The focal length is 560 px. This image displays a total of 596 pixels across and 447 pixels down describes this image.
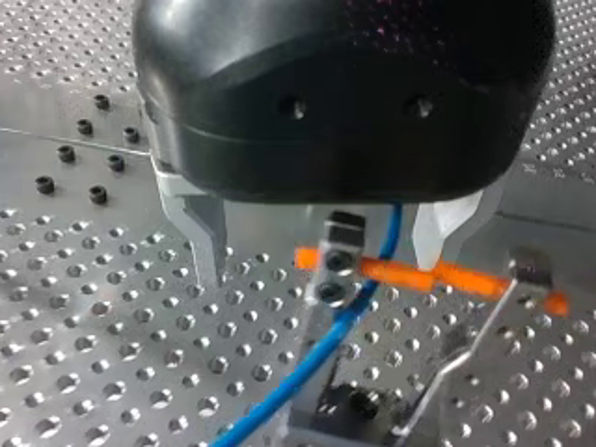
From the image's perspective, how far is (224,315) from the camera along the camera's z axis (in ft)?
0.89

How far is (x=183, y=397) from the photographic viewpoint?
23.8 centimetres

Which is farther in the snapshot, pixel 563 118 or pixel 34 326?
pixel 563 118

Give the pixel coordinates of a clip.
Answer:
[339,244]

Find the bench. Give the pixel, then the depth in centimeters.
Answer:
[17,354], 24.1 centimeters

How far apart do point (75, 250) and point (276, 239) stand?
0.11 meters

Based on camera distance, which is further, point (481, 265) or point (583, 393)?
point (481, 265)

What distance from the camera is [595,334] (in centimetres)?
29.8

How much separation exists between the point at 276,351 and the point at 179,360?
4.4 cm

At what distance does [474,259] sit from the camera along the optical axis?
0.33 metres

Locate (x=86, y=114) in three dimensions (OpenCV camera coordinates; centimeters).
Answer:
(-14.1, -7.3, 37.6)

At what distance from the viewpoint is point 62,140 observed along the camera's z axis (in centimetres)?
35.4

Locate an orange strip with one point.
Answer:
(446, 278)

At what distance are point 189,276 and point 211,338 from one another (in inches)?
1.56

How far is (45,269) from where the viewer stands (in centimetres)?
27.7

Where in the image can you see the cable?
[343, 326]

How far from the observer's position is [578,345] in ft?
0.95

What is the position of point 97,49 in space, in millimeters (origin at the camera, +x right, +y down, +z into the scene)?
(-155, -135, 437)

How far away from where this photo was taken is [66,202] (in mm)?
313

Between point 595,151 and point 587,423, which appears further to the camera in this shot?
point 595,151

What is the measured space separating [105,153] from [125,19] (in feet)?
0.61
